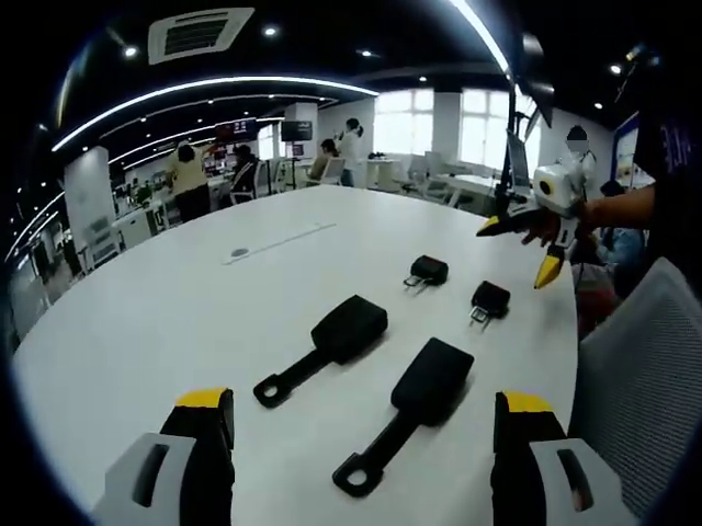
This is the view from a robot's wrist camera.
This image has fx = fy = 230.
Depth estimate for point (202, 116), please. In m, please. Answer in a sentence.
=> The depth is 3.65 m.
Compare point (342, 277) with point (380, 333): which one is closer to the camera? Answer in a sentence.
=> Point (380, 333) is closer to the camera.
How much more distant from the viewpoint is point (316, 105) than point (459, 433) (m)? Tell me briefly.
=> Something like 4.19 m.
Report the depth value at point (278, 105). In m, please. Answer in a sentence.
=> The depth is 4.25 m.
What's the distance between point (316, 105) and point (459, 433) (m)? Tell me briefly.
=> Roughly 6.16 m.
